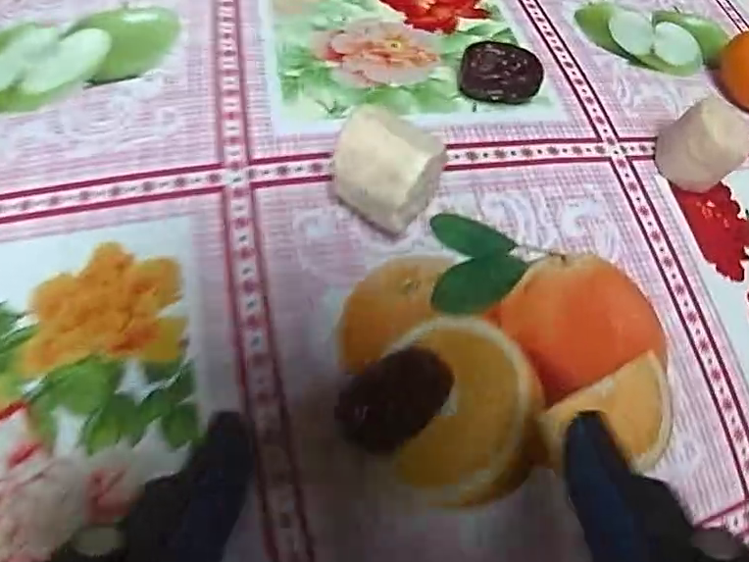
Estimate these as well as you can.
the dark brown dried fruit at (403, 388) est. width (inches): 0.7
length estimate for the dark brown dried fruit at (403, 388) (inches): 1.1
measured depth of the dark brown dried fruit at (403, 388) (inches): 4.9
